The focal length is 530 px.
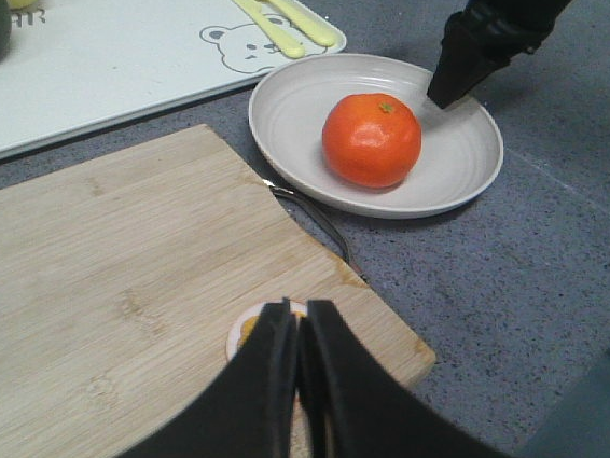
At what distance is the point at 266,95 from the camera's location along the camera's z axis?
1.406ft

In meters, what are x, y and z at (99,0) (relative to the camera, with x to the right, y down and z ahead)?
(-0.209, -0.232, 0.532)

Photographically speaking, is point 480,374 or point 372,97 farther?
point 372,97

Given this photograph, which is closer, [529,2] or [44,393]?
[44,393]

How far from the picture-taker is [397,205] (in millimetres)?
383

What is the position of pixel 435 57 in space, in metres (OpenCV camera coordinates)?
(0.135, -0.177, 0.545)

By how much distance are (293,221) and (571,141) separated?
28.1 centimetres

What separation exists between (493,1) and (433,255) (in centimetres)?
18.6

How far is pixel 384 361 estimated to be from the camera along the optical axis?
277 mm

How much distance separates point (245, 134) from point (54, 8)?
25.7 cm

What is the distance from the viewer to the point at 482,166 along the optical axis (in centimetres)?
41.4

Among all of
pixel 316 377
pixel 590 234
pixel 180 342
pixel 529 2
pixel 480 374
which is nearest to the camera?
pixel 316 377

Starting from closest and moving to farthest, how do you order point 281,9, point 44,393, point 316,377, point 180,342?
point 316,377 < point 44,393 < point 180,342 < point 281,9

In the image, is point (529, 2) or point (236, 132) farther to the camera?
point (236, 132)

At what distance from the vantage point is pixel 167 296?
28.8 centimetres

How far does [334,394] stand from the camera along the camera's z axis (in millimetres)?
80

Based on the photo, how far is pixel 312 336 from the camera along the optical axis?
106 millimetres

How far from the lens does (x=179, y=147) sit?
0.374 meters

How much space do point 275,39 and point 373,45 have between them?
106mm

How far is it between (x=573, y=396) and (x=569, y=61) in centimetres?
40.6

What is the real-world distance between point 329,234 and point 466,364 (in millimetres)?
116

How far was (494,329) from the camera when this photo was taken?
1.047ft

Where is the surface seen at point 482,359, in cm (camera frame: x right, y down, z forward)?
(10.0, 7.4, 30.4)
